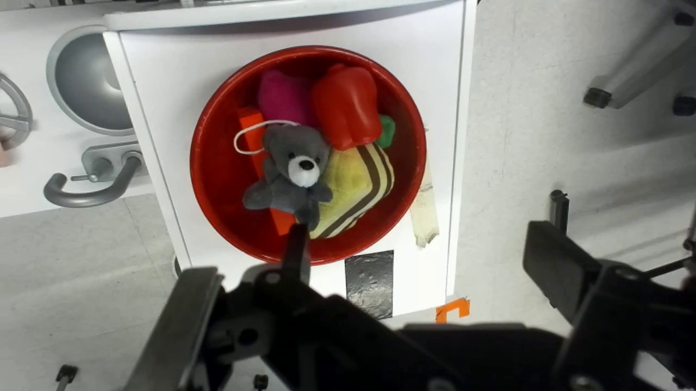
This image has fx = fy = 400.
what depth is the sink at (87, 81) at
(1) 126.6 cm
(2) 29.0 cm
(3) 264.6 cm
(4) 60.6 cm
4
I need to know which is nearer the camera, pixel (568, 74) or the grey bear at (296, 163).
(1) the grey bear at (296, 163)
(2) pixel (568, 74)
1
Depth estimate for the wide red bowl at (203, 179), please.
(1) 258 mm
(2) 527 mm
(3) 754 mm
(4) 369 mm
1
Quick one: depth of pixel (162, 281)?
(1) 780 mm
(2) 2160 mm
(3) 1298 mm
3
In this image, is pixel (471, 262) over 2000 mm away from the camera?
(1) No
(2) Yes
1
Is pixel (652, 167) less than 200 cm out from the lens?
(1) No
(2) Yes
2
